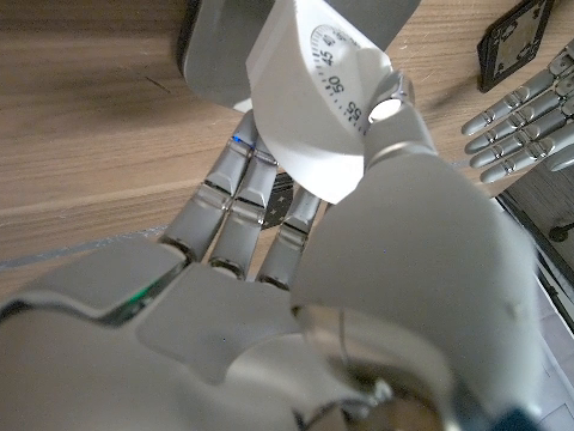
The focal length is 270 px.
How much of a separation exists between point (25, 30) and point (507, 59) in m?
0.466

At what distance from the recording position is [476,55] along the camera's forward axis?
0.312 meters

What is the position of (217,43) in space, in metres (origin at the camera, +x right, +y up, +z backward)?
(-0.046, 0.105, -0.180)

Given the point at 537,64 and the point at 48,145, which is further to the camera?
the point at 537,64

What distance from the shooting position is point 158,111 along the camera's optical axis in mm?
235

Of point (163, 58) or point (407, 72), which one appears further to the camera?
point (407, 72)

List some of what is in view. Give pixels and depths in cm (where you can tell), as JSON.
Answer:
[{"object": "timer", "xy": [312, 108]}, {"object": "scale", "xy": [219, 48], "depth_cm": 18.2}]

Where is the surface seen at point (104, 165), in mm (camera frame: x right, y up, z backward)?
(-175, 44, -258)

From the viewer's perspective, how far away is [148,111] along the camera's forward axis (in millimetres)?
231

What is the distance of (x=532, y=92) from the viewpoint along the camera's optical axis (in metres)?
0.300

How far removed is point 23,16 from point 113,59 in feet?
0.148

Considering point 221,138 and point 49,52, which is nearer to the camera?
point 49,52

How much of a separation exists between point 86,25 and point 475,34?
354mm

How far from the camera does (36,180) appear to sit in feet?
0.808

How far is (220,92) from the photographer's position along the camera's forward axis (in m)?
0.206

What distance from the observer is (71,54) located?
182 millimetres

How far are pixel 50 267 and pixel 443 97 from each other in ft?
1.811

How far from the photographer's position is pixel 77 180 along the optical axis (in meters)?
0.261
